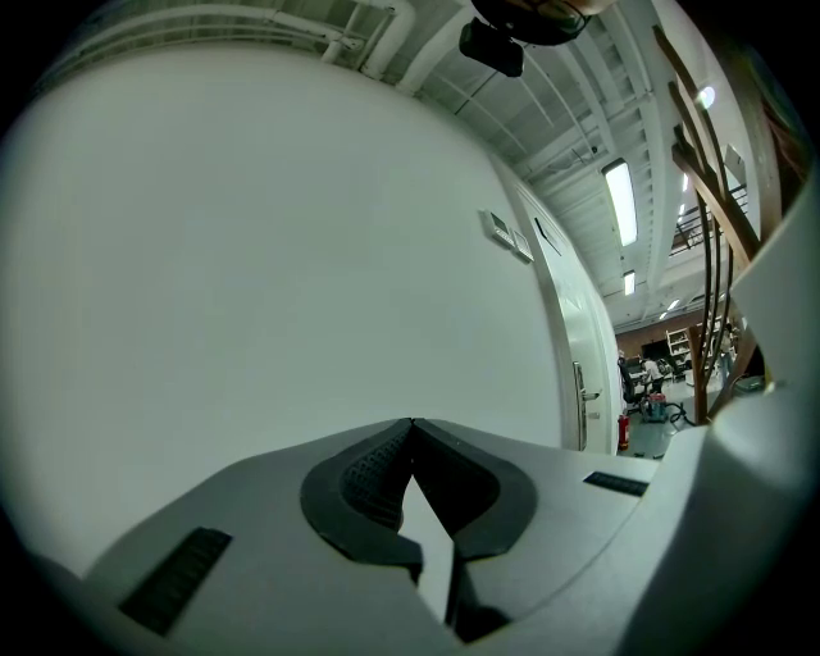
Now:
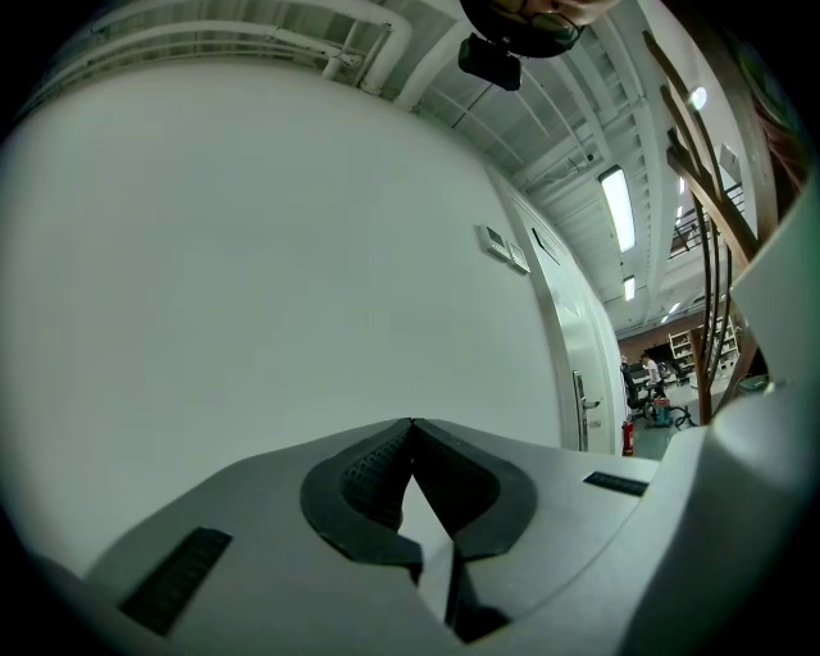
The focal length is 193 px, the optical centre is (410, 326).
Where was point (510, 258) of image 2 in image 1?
[514, 245]
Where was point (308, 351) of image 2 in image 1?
[307, 335]
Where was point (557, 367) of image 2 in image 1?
[559, 357]
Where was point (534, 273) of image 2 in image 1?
[538, 262]
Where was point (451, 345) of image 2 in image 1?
[456, 331]
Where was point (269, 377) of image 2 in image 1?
[266, 363]
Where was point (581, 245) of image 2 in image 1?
[582, 238]
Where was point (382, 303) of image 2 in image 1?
[385, 286]
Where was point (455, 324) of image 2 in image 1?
[460, 310]
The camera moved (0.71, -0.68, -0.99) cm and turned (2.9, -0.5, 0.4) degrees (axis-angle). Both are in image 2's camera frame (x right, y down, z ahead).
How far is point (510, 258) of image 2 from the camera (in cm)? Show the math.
In image 1: (514, 245)
Lens distortion: too large to triangulate
Depth by eye ≈ 47.8 cm
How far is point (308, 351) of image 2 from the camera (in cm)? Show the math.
In image 1: (307, 335)
Lens distortion: small
With the camera's turn undone = (307, 335) rotated by (-2.9, 0.5, -0.4) degrees = (309, 345)
Parallax in y = 345 - 351 = -6 px, too small to triangulate
Depth by eye ≈ 17.3 cm
